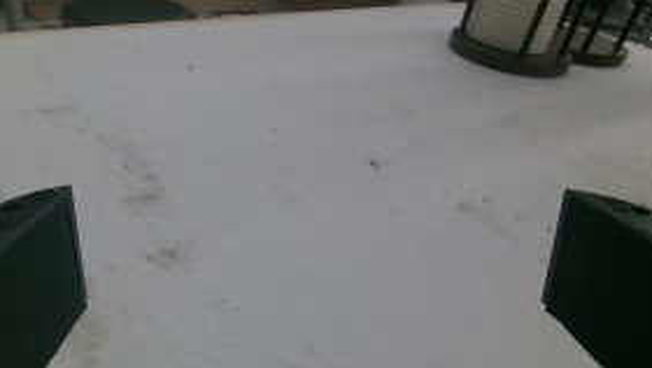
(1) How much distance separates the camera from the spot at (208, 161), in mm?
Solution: About 245 mm.
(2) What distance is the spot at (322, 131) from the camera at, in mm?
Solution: 294 mm, roughly.
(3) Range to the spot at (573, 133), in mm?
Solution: That's 356 mm.
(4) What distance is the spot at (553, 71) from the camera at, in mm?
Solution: Roughly 454 mm from the viewpoint.
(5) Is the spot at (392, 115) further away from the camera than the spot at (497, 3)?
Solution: No
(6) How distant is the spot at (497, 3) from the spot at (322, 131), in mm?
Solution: About 246 mm, straight-line.
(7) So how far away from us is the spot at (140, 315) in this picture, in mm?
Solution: About 157 mm from the camera.
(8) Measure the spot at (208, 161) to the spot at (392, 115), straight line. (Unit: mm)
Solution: approx 137 mm
